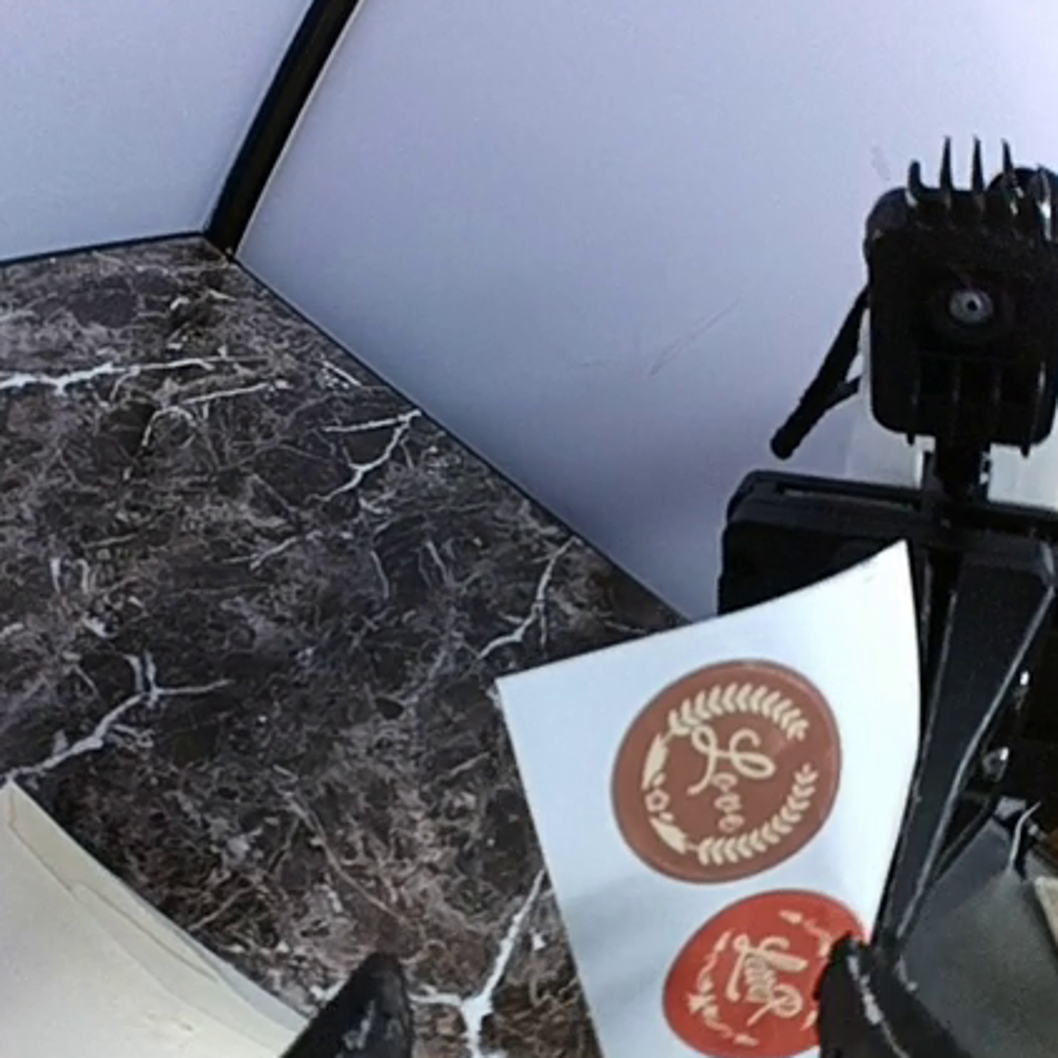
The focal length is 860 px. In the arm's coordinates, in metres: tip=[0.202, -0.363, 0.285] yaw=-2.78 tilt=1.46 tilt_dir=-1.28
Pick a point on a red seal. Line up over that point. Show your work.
Red seal: at (738, 991)
Spot straight below the gripper: below the picture
Error right in the picture ~ 0.027 m
Error up in the picture ~ 0.010 m
Picture right, in the arm's axes = (cos(yaw), sin(yaw)) = (cos(-2.78), sin(-2.78)) = (-0.935, -0.354)
Picture up, in the arm's axes = (-sin(yaw), cos(yaw)) = (0.354, -0.935)
Move = error right * picture right + error up * picture up = 0.027 * (-0.935, -0.354) + 0.010 * (0.354, -0.935) = (-0.022, -0.019) m
Target = tip + move = (0.202, -0.363) + (-0.022, -0.019) = (0.180, -0.382) m
Length of the move = sqrt((-0.022)**2 + (-0.019)**2) = 0.029 m
Lined up before the move (within 0.02 m)? 0.029 >= 0.02, so no
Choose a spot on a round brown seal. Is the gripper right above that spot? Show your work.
Round brown seal: at (728, 768)
Spot straight below the gripper: below the picture
Error right in the picture ~ 0.008 m
Error up in the picture ~ 0.028 m
Picture right, in the arm's axes = (cos(yaw), sin(yaw)) = (cos(-2.78), sin(-2.78)) = (-0.935, -0.354)
Picture up, in the arm's axes = (-sin(yaw), cos(yaw)) = (0.354, -0.935)
Move = error right * picture right + error up * picture up = 0.008 * (-0.935, -0.354) + 0.028 * (0.354, -0.935) = (0.002, -0.029) m
Target = tip + move = (0.202, -0.363) + (0.002, -0.029) = (0.204, -0.392) m
Length of the move = sqrt(0.002**2 + (-0.029)**2) = 0.029 m
Lined up (within 0.02 m)? 0.029 >= 0.02, so no
